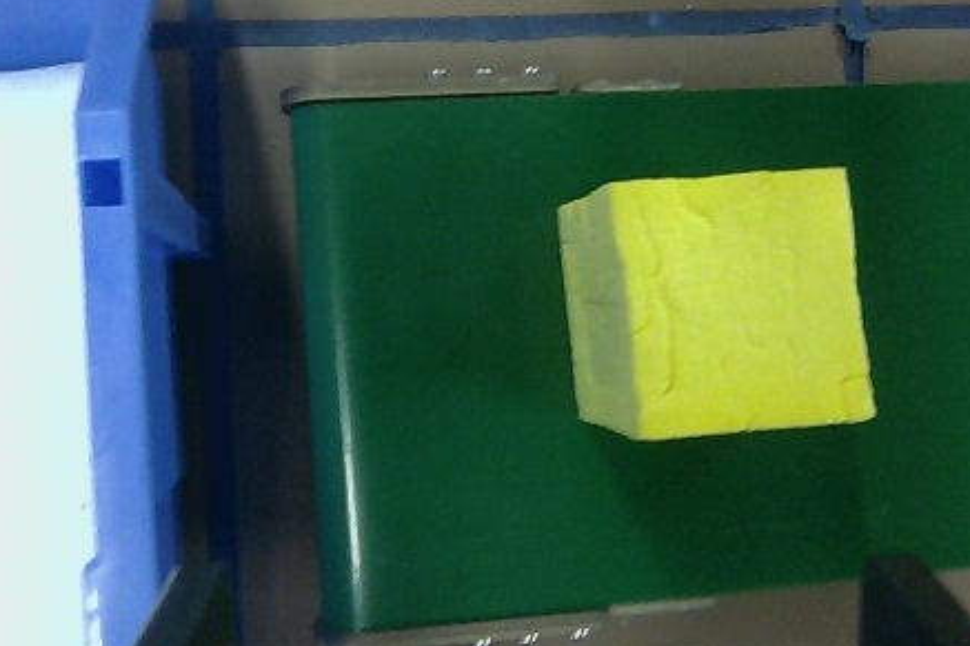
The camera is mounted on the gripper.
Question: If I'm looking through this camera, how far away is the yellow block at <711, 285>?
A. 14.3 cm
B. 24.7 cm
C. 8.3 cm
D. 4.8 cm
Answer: B

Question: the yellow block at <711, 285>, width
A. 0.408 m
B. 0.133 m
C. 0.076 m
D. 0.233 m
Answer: C

